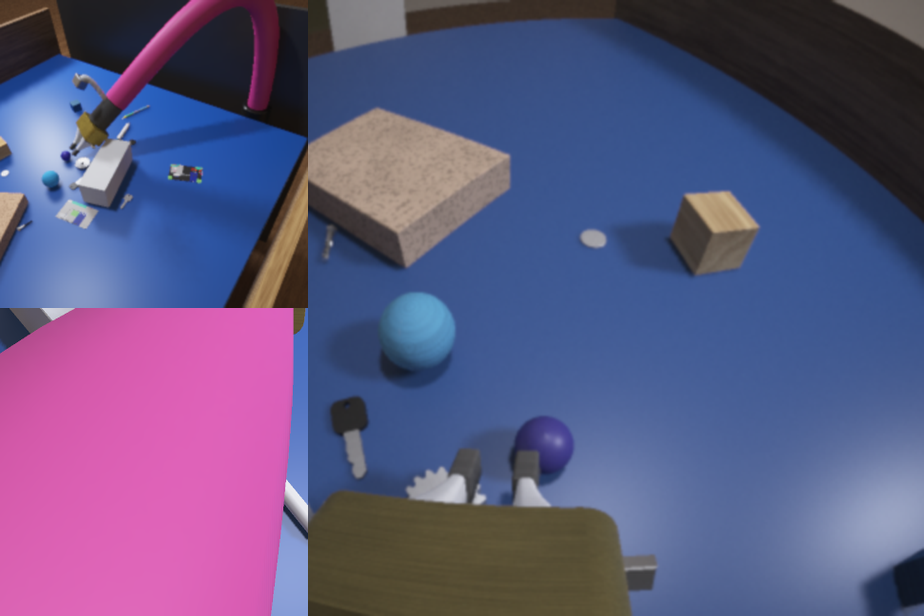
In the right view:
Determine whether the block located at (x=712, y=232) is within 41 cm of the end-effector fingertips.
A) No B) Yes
B) Yes
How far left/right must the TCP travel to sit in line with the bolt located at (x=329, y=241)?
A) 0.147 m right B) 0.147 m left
B) 0.147 m left
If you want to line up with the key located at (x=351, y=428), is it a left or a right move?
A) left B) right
A) left
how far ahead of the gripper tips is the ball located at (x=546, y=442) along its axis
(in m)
0.017 m
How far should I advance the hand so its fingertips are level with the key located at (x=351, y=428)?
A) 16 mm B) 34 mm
B) 34 mm
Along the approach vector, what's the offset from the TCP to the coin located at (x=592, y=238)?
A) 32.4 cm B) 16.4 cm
B) 16.4 cm
